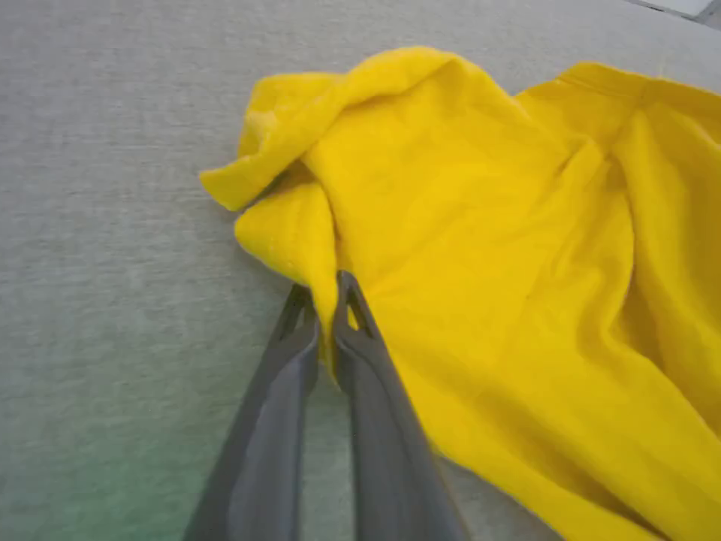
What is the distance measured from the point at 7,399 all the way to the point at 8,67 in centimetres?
11.4

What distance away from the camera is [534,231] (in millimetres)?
160

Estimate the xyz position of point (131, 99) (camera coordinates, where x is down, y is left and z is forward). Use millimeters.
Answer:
(-62, 82, 119)

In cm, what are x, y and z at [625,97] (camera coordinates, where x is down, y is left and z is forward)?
(-8.6, -13.1, 18.9)

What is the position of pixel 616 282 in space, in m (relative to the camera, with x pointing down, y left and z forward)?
(0.005, -0.101, 0.155)

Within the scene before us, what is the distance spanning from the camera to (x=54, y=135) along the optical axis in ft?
0.343

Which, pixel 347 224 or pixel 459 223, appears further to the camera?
pixel 459 223

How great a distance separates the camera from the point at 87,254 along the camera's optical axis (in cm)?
9.7

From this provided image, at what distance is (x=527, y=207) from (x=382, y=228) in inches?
2.92

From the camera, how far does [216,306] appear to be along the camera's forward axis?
0.106m

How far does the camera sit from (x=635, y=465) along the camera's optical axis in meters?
0.127

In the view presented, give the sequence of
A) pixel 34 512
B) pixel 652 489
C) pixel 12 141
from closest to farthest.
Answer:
1. pixel 34 512
2. pixel 12 141
3. pixel 652 489

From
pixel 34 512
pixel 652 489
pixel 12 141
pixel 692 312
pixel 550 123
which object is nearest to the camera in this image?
pixel 34 512

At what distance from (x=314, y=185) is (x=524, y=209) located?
97 millimetres

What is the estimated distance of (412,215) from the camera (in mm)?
136

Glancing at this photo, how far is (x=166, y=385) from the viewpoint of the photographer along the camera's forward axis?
0.095 metres

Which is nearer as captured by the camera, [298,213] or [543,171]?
[298,213]

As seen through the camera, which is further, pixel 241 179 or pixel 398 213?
pixel 398 213

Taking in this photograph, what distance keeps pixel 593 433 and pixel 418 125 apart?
12.4cm

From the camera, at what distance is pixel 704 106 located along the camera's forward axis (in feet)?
0.585

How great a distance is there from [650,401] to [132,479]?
0.551 feet

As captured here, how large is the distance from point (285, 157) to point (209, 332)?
2.24 inches

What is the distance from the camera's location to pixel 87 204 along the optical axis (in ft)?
0.332
